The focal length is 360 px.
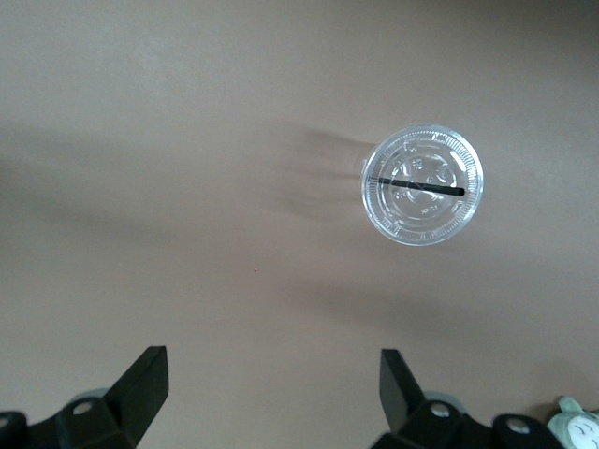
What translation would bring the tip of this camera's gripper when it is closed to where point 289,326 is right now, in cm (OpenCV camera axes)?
(-0.5, 7.1, 30.6)

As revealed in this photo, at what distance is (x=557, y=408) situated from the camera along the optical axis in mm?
499

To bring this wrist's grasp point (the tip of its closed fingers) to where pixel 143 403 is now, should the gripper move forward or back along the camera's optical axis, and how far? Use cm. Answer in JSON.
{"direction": "back", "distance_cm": 3.7}

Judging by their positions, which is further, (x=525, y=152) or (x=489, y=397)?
(x=489, y=397)

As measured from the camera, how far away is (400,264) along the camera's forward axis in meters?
0.452

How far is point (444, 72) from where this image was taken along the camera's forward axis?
401 mm

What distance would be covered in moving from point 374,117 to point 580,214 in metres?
0.281

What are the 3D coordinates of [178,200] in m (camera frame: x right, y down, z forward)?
(-0.148, -0.030, 0.432)

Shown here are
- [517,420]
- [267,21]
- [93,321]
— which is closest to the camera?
[517,420]

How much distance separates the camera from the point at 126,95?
0.405 metres

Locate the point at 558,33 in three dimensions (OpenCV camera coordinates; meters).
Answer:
(0.280, -0.211, 0.392)

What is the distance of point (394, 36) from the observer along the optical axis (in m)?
0.392

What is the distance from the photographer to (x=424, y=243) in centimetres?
30.1

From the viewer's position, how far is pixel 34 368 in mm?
484

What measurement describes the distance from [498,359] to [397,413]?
0.444m

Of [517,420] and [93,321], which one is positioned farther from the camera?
[93,321]

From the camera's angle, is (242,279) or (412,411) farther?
(242,279)

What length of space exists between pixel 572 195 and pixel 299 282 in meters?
0.348

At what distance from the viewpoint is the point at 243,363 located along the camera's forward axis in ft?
1.582

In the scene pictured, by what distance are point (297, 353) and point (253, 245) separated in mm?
158

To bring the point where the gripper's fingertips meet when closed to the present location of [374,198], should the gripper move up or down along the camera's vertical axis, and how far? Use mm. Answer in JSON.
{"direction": "up", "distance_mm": 82}

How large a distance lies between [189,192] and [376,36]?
0.275 m

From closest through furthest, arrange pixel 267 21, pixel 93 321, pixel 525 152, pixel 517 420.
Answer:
pixel 517 420 < pixel 267 21 < pixel 525 152 < pixel 93 321

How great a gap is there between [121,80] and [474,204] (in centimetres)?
38.7

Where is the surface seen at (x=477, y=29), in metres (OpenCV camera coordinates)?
(0.192, -0.215, 0.391)

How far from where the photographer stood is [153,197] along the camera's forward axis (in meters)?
0.431

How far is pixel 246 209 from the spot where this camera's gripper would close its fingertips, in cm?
28.8
